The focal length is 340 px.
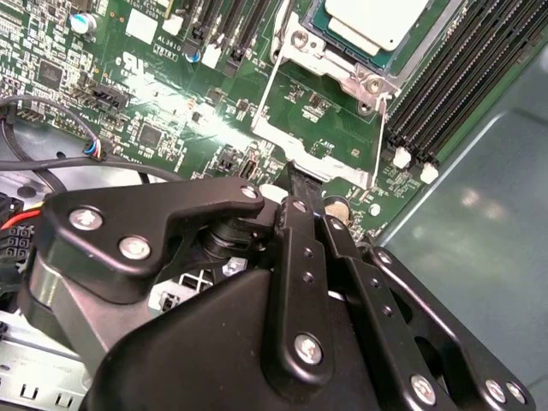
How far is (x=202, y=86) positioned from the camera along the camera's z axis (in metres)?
0.183

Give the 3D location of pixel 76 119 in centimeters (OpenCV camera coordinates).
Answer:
(-10.3, -4.4, 17.6)

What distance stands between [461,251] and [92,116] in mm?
213

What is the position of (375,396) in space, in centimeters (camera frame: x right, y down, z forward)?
(2.1, 4.0, 7.0)

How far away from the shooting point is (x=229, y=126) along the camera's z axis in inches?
7.66

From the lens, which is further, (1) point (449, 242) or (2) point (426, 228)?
(2) point (426, 228)

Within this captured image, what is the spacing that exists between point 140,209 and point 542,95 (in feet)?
0.634

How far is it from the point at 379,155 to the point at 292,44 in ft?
0.270

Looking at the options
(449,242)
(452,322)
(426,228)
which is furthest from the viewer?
(426,228)

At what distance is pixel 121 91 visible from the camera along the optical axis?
0.183 metres

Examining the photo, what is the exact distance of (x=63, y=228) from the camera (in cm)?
6.6

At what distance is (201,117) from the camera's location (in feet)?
0.630

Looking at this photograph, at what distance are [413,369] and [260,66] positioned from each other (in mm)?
156

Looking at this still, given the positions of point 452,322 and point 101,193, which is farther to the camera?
point 452,322

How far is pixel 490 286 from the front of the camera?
0.149m

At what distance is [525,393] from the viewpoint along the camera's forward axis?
8.5cm

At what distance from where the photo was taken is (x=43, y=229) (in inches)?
2.69

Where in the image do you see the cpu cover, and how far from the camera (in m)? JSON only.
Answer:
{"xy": [293, 147], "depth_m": 0.197}

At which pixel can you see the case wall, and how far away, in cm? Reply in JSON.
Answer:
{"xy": [479, 241], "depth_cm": 16.4}
